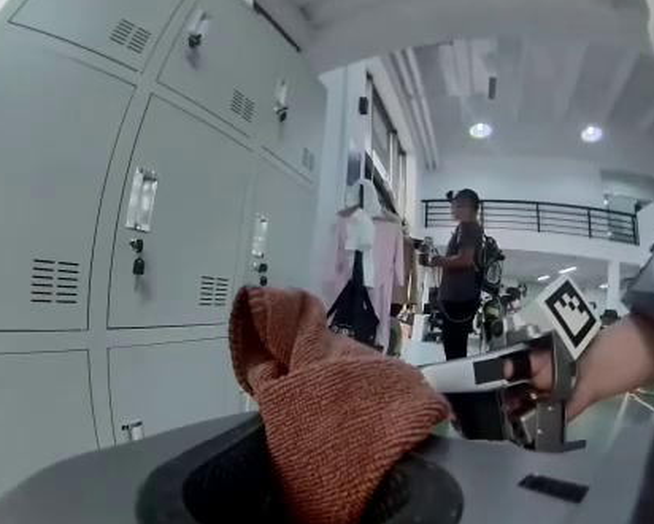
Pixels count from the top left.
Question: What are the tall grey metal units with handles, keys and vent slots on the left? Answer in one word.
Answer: Lockers

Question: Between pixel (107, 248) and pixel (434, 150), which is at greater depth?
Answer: The more distant is pixel (434, 150).

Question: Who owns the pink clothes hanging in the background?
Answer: Can't tell from the photo.

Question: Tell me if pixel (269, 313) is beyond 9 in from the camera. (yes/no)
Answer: No

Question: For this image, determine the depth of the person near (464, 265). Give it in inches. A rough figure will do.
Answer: I'd estimate 63 in.

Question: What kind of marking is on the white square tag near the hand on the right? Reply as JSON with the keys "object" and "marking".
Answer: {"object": "white square tag", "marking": "black and white blocky pattern"}

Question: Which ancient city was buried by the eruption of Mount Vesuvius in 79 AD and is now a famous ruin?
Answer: Pompeii was buried by that eruption, as was nearby Herculaneum.

